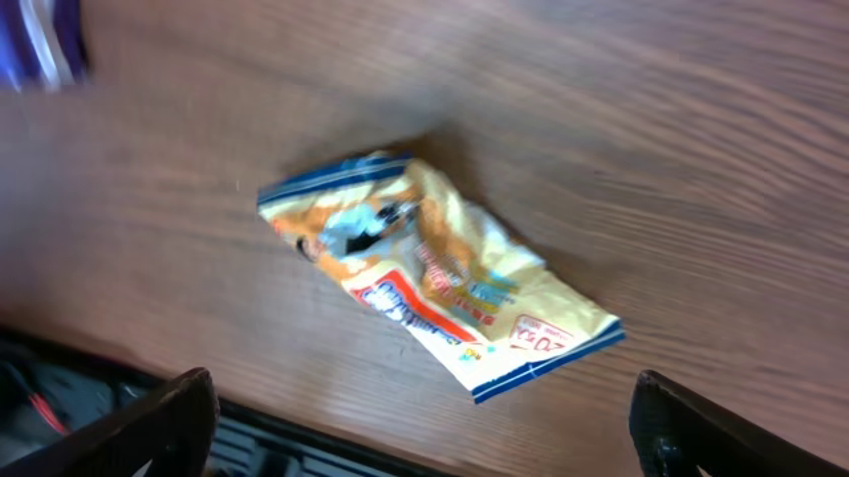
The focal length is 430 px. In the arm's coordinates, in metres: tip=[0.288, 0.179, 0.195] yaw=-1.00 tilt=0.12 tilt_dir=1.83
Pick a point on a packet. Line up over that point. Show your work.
Packet: at (373, 213)
Where the gripper would land: (458, 171)
Gap right in the picture ≈ -0.045 m
Gap up in the picture ≈ -0.013 m
Picture right, in the arm's axes = (cos(yaw), sin(yaw)) = (cos(-1.00), sin(-1.00)) = (0.540, -0.841)
Picture up, in the arm's axes = (-sin(yaw), cos(yaw)) = (0.841, 0.540)
Move = gap right · picture right + gap up · picture up = -0.045 · (0.540, -0.841) + (-0.013) · (0.841, 0.540) = (-0.035, 0.031) m
New position = tip + move = (0.288, 0.179) + (-0.035, 0.031) = (0.253, 0.210) m
Distance to move = √((-0.035)² + 0.031²) = 0.047 m
Lined up before moving (within 0.02 m)? 0.047 ≥ 0.02, so no
